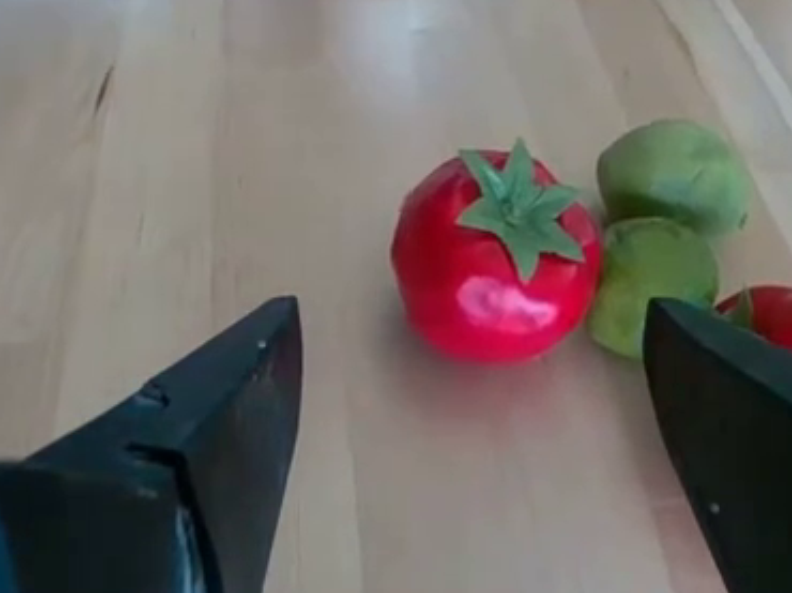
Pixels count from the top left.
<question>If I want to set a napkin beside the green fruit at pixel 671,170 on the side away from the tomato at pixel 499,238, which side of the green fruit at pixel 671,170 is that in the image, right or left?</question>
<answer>right</answer>
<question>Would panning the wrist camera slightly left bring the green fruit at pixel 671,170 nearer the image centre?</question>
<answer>no</answer>
